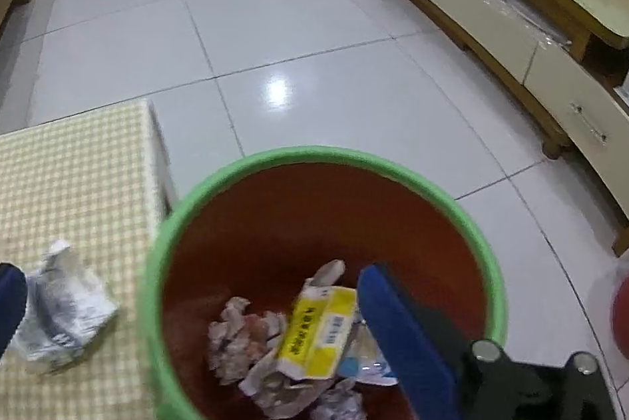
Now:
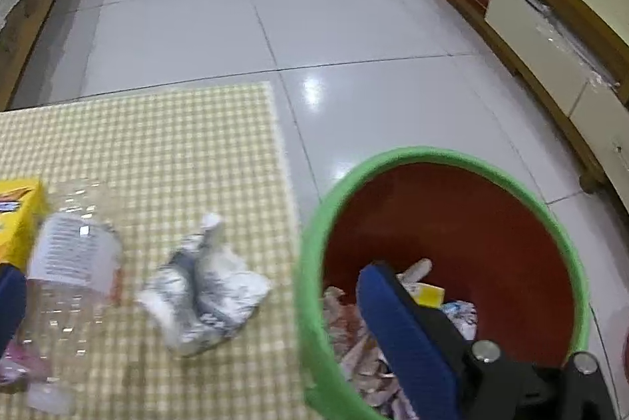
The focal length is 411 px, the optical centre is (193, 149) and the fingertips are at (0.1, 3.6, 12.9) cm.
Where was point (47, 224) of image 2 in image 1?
out of view
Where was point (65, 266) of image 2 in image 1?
out of view
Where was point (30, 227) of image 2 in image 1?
out of view
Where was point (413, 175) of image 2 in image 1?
[288, 177]
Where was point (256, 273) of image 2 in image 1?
[110, 292]
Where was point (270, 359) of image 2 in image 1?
[126, 377]
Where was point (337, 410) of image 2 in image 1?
out of view
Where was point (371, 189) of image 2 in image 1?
[231, 199]
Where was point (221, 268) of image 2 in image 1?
[79, 289]
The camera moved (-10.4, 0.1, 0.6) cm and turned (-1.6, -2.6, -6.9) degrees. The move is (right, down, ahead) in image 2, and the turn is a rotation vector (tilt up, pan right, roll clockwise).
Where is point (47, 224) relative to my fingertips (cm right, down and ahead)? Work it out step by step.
Match in image 1: out of view, so can't triangulate
Estimated depth ≈ 27.5 cm
Right of the camera ≈ -10.4 cm
Down from the camera ≈ 5.3 cm
Offset = (right, down, depth) - fingertips = (-10.4, 5.3, 27.5) - (0.1, 3.6, 12.9) = (-10.5, 1.7, 14.6) cm
Would closing now pinch that exact spot? no
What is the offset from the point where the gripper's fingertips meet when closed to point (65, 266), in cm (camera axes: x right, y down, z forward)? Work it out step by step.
Match in image 1: out of view, so can't triangulate
Estimated depth ≈ 25.6 cm
Right of the camera ≈ -8.5 cm
Down from the camera ≈ 7.7 cm
Offset = (right, down, depth) - fingertips = (-8.5, 7.7, 25.6) - (0.1, 3.6, 12.9) = (-8.6, 4.1, 12.7) cm
Would closing now pinch that exact spot? no
